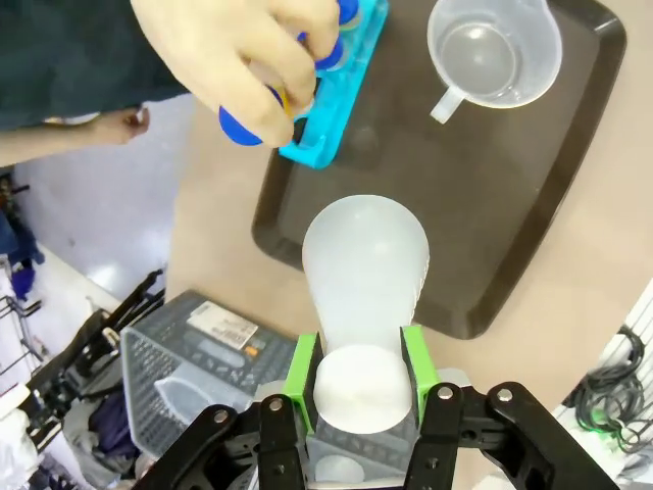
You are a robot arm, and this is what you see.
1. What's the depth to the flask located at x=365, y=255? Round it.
19 cm
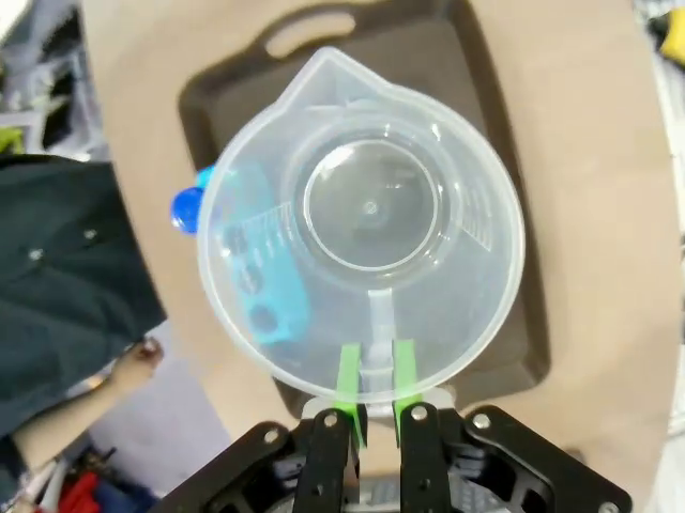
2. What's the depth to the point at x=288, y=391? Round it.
41 cm
